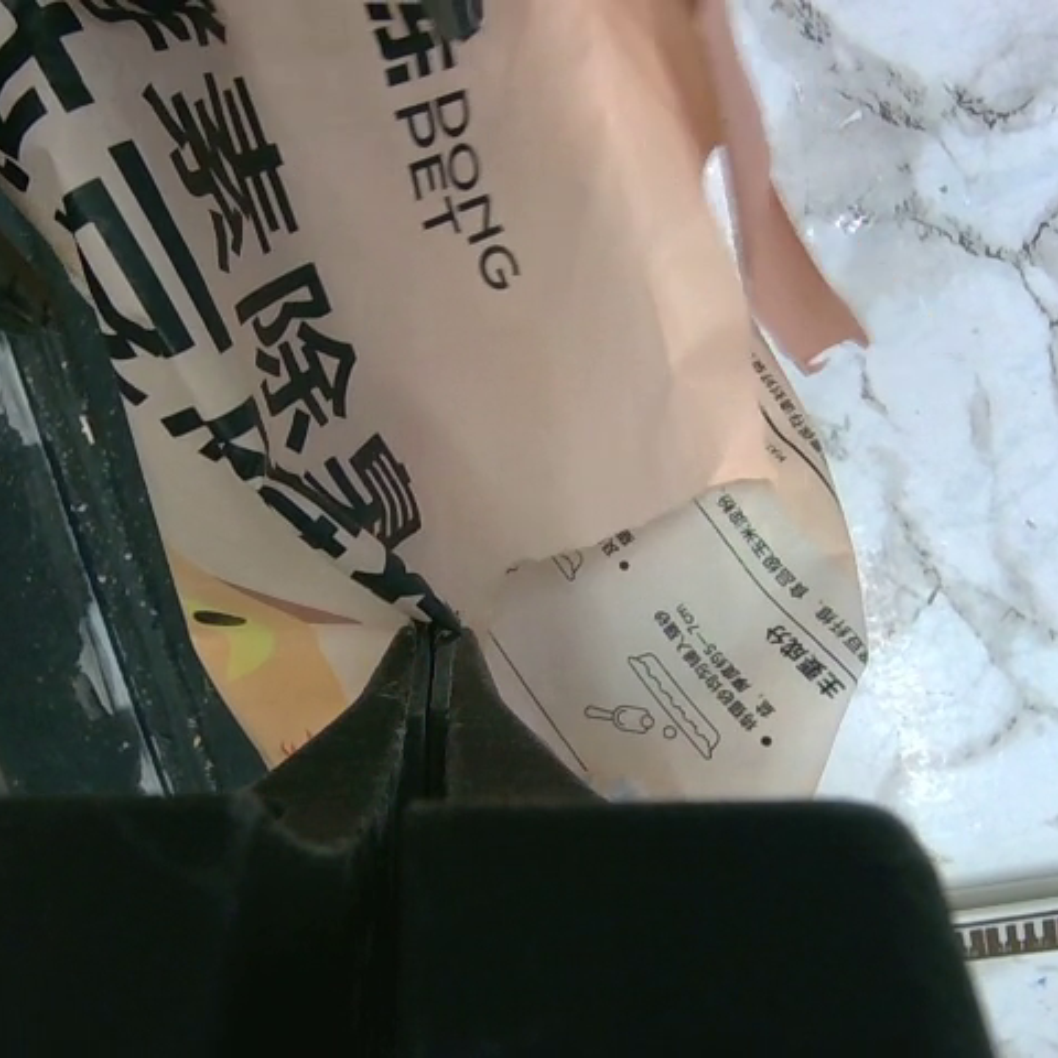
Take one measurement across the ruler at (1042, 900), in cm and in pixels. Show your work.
Actual size: about 2.1 cm
Endpoints: (1038, 871), (1049, 950)
Size in the image = sqrt((1049 - 1038)^2 + (950 - 871)^2) = 80 px
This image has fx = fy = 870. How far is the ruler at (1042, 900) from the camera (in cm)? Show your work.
Depth = focal length * actual size / size in the image = 870 * 2.1 / 80 = 22.8 cm
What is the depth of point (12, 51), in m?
0.096
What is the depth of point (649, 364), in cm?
16.0
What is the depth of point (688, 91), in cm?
15.4
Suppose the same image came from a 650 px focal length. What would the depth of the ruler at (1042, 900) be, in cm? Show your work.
Depth = focal length * actual size / size in the image = 650 * 2.1 / 80 = 17.1 cm
